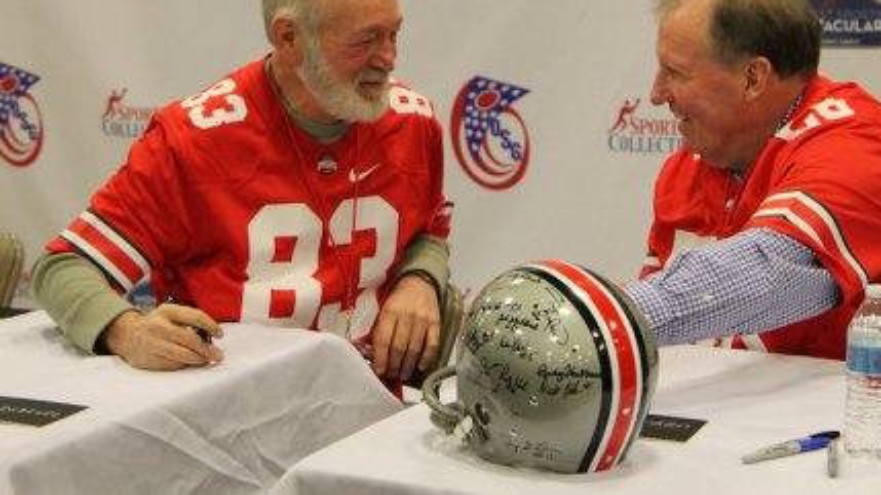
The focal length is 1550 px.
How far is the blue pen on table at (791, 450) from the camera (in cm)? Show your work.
Endpoints: (742, 460), (840, 436)
Actual size ≈ 13.6 cm
Apparent size = √((840 - 742)² + (460 - 436)²) = 101 px
Depth = focal length · actual size / apparent size = 1550 · 13.6 / 101 = 208.7 cm
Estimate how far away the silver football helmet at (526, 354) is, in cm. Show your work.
Endpoints: (424, 382), (655, 382)
Actual size ≈ 30.7 cm
Apparent size = 655 - 424 = 231 px
Depth = focal length · actual size / apparent size = 1550 · 30.7 / 231 = 206.0 cm
